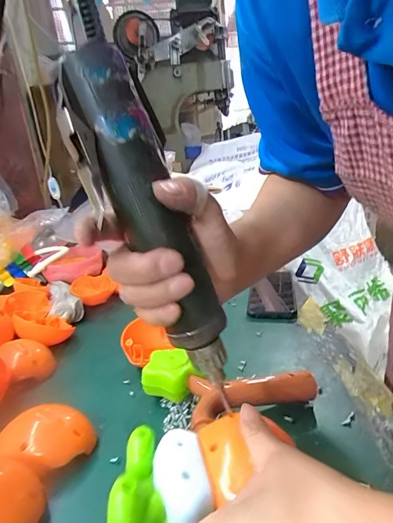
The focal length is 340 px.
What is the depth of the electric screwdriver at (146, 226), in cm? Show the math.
Opposite edges: (82, 44), (226, 410)
True size parallel to the image plane ≈ 24.7 cm
Size in pixels = √((226 − 82)² + (410 − 44)²) = 393 px
Depth = focal length × true size / size in pixels = 340 × 24.7 / 393 = 21.4 cm
